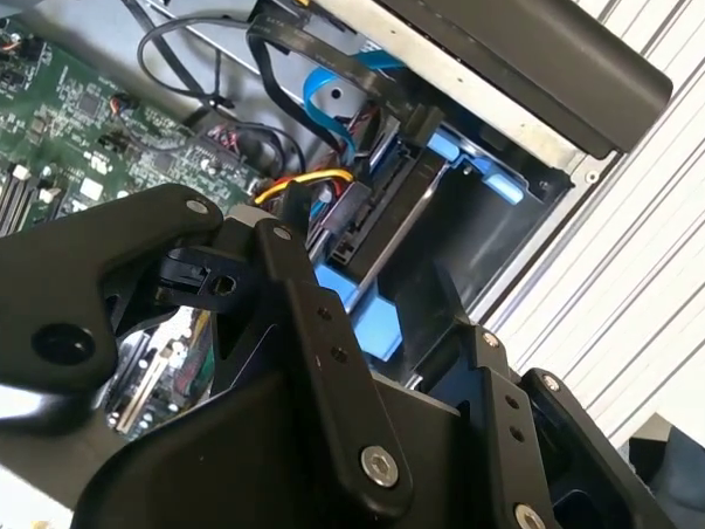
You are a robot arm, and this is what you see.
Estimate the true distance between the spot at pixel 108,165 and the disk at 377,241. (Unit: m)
0.225
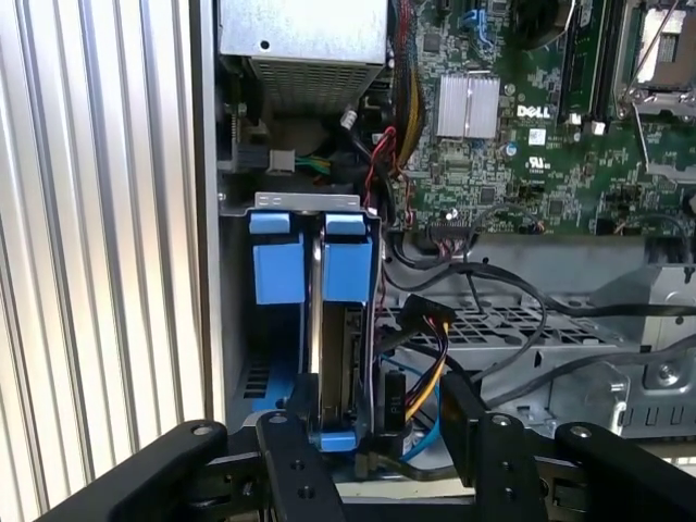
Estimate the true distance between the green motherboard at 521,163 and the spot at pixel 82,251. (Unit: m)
0.347
